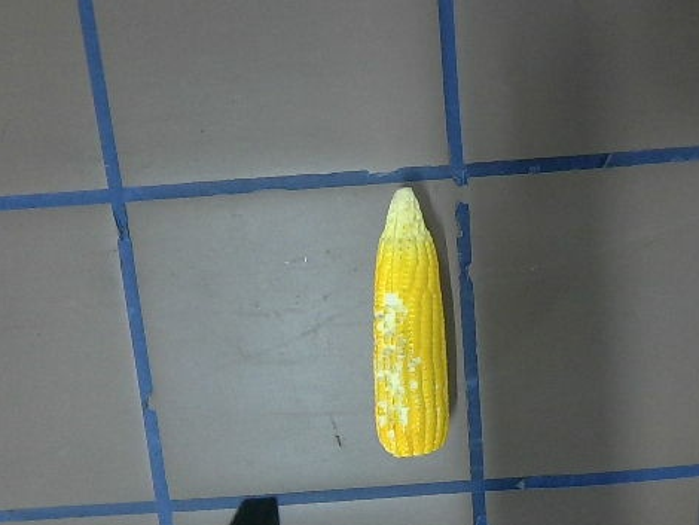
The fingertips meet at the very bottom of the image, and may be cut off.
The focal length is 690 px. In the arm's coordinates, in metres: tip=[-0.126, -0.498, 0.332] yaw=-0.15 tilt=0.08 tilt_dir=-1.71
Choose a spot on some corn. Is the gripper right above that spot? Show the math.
Corn: at (412, 406)
Where the gripper would land: (447, 257)
Gap right in the picture ≈ -0.026 m
Gap up in the picture ≈ -0.096 m
Picture right, in the arm's axes = (cos(yaw), sin(yaw)) = (cos(-0.15), sin(-0.15)) = (0.989, -0.149)
Picture up, in the arm's axes = (-sin(yaw), cos(yaw)) = (0.149, 0.989)
Move = gap right * picture right + gap up * picture up = -0.026 * (0.989, -0.149) + (-0.096) * (0.149, 0.989) = (-0.040, -0.091) m
Goal = tip + move = (-0.126, -0.498) + (-0.040, -0.091) = (-0.166, -0.589) m
Distance to move = sqrt((-0.040)^2 + (-0.091)^2) = 0.099 m
Lined up (within 0.02 m)? 0.099 >= 0.02, so no
